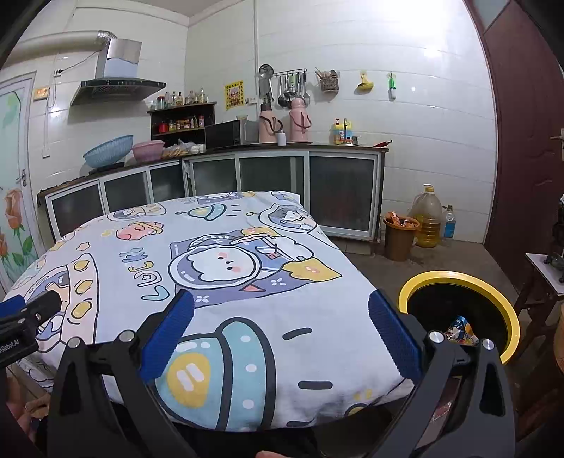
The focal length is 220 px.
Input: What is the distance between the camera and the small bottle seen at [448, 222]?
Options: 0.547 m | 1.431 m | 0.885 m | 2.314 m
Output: 1.431 m
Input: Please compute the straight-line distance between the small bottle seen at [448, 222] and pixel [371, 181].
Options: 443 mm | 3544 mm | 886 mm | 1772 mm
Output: 886 mm
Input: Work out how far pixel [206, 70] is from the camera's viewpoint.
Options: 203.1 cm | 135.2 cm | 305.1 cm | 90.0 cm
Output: 203.1 cm
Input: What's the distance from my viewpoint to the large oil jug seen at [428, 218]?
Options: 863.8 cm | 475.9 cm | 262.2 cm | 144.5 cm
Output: 144.5 cm
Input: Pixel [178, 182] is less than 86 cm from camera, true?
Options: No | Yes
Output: No
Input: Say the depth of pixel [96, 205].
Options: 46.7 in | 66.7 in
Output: 46.7 in
